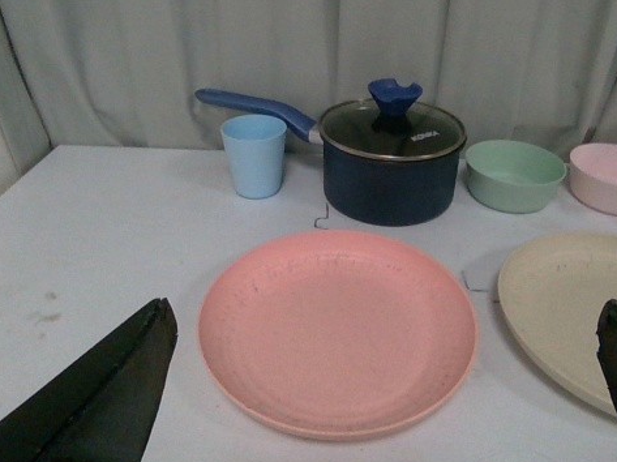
Side to side, the width of the pink plate seen at (338, 333) is about 21.7cm.
The distance from the camera to the beige plate seen at (558, 278) is 50.4cm.
Measured from the camera, the pink plate seen at (338, 333) is 43.8cm away.
